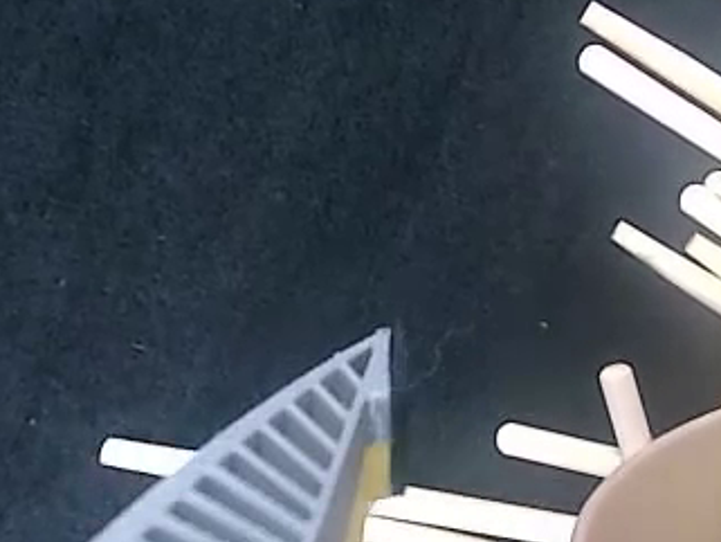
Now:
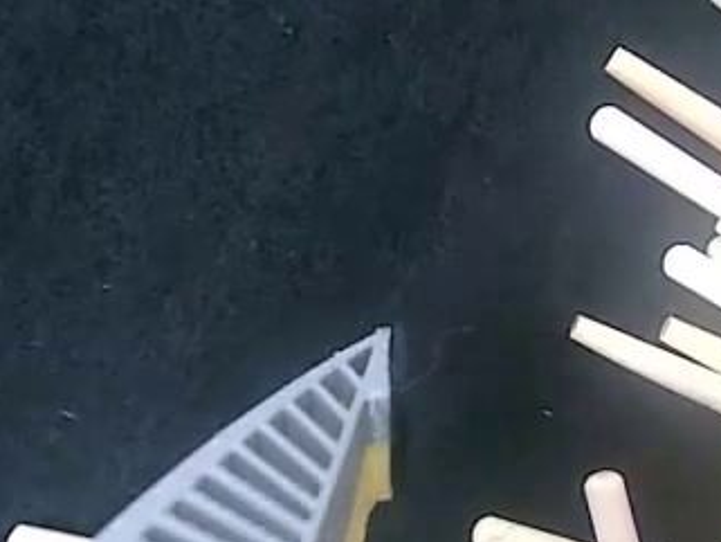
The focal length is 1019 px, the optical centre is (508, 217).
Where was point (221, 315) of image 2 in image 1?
[259, 257]
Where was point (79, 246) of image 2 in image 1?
[136, 204]
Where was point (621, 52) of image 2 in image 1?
[594, 6]
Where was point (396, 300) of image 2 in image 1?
[407, 234]
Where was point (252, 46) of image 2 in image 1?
[268, 21]
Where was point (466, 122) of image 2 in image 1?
[458, 76]
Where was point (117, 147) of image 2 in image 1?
[160, 117]
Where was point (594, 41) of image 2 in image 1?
out of view
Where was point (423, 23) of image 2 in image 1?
out of view
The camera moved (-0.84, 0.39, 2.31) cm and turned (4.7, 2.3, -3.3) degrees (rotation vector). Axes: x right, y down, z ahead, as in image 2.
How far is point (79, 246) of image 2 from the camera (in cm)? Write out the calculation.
In image 1: (136, 204)
Lens distortion: small
Corrected for the turn = (136, 204) rotated by (-4.7, -2.3, 3.3) degrees = (87, 265)
Shift in y = 265 - 246 = 19 px
Pixels from centre = 265 - 217 = 48 px
Depth = (focal length * move down - pixels from centre * move ahead) / shift = (1019 * 0.39 - 48 * 2.31) / 19 = (397.41 - 110.88) / 19 = 286.53 / 19 = 15.1 cm
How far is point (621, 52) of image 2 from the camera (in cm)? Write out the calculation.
In image 1: (594, 6)
Lens distortion: small
Corrected for the turn = (594, 6) rotated by (-4.7, -2.3, 3.3) degrees = (561, 96)
Shift in x = 561 - 621 = -60 px
Pixels from centre = 561 - 508 = 53 px
Depth = (focal length * move right - pixels from centre * move ahead) / shift = (1019 * (-0.84) - 53 * 2.31) / (-60) = (-855.96 - 122.43) / (-60) = -978.39 / (-60) = 16.3 cm
